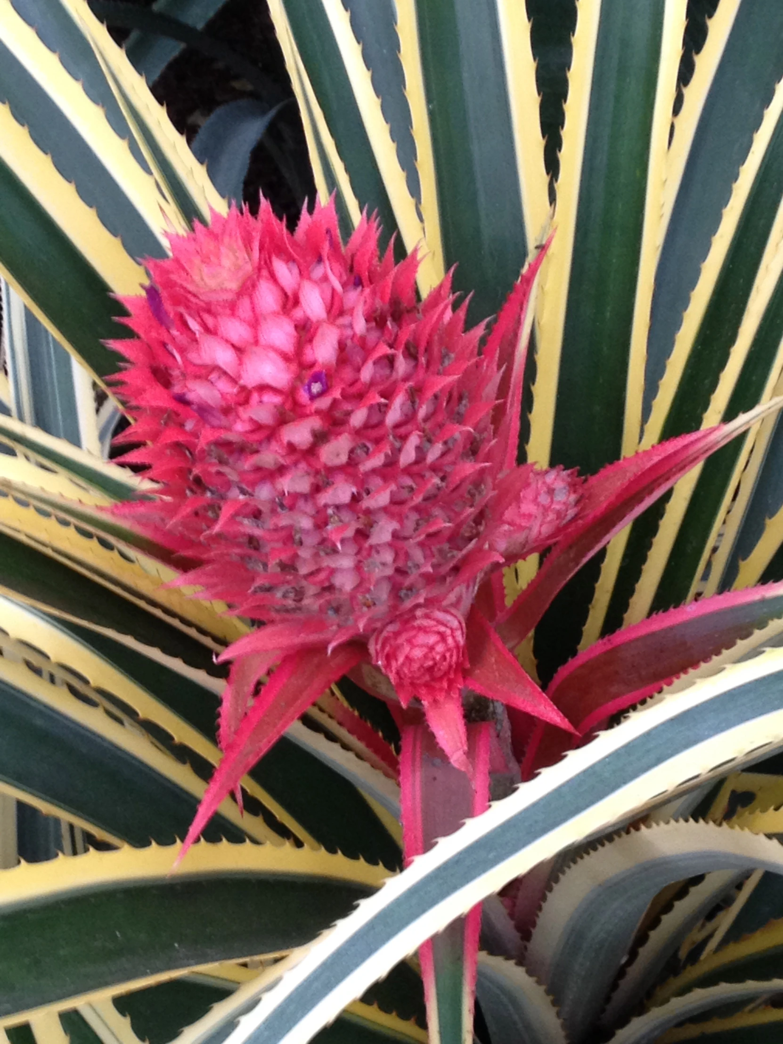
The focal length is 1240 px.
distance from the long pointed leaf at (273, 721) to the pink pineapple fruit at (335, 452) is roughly 8 centimetres
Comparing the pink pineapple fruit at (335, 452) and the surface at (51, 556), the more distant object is the surface at (51, 556).
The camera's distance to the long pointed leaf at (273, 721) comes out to 35 centimetres.
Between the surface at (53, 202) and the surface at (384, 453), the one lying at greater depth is the surface at (53, 202).
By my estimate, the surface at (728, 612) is 36 centimetres from the camera.
